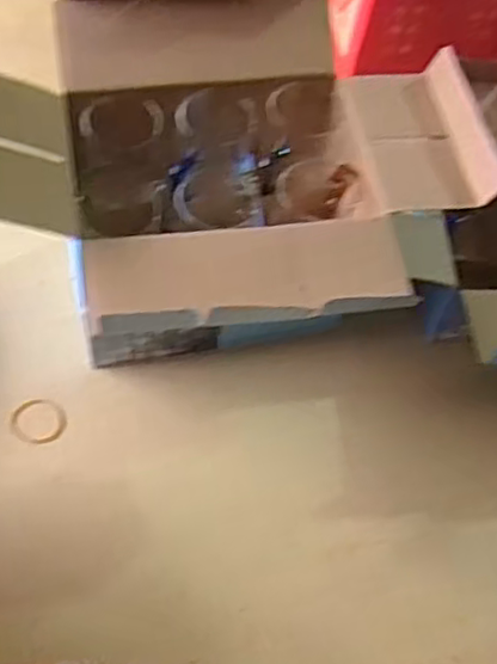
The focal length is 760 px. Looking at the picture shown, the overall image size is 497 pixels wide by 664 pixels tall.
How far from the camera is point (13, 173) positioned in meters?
0.77

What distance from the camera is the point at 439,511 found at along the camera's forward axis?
82.7 cm

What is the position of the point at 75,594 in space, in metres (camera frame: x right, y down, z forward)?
(-0.175, 0.266, 0.749)

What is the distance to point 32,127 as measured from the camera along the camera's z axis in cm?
77.5

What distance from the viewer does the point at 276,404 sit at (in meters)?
0.86

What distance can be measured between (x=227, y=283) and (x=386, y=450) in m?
0.31

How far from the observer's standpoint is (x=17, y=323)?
88.2 centimetres

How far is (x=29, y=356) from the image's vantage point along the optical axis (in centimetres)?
86.4

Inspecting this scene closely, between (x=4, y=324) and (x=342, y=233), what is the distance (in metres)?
0.42

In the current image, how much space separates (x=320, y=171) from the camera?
85.6cm

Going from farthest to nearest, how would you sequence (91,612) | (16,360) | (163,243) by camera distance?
(16,360) → (91,612) → (163,243)

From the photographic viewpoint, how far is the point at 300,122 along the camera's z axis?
85.4cm

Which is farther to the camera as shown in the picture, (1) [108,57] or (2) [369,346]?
(2) [369,346]

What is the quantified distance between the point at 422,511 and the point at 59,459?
1.290 feet

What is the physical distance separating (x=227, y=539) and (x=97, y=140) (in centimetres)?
43.1

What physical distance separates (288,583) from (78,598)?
0.696 feet

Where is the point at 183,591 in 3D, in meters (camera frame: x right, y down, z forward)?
(-0.066, 0.262, 0.756)

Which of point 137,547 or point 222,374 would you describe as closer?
point 137,547

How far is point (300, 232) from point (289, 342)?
0.25m

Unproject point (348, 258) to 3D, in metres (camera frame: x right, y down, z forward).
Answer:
(0.088, -0.065, 0.698)

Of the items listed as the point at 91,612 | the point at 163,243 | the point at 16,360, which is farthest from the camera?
the point at 16,360

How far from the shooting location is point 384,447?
2.843ft
